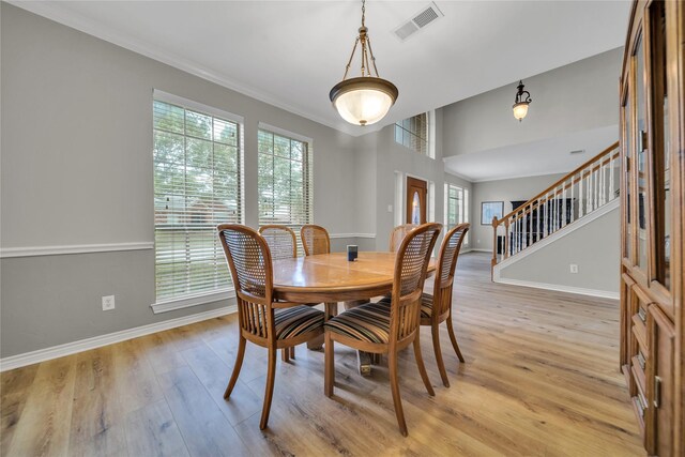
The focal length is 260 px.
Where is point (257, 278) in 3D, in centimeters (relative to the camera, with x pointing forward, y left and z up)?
(128, 43, -25)

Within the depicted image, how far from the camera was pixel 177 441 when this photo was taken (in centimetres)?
118

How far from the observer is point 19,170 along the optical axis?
180 centimetres

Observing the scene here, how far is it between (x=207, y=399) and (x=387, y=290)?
1.21m

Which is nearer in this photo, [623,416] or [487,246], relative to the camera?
[623,416]

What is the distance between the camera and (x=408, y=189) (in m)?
5.46

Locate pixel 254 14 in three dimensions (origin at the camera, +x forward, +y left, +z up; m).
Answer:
(2.00, 0.69, 1.67)

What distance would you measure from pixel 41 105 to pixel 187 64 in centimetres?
120

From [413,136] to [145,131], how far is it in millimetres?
4892

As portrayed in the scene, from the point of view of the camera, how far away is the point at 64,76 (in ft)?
6.47

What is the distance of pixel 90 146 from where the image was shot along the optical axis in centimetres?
207

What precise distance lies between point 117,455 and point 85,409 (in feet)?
1.64

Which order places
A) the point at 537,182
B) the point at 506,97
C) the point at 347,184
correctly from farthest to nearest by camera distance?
the point at 537,182, the point at 506,97, the point at 347,184

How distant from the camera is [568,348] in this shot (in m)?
2.04

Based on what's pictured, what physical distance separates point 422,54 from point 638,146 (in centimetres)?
189

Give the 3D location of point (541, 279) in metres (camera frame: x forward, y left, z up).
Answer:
(3.94, -3.06, -0.79)

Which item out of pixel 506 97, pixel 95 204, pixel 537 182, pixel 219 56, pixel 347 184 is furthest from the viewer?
pixel 537 182

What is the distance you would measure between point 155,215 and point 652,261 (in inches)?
129

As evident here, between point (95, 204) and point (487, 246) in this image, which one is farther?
point (487, 246)

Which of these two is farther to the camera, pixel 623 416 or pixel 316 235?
pixel 316 235

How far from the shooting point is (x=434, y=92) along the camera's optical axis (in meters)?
3.13

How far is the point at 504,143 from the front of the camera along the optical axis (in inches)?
210

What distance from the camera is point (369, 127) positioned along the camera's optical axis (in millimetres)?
4254
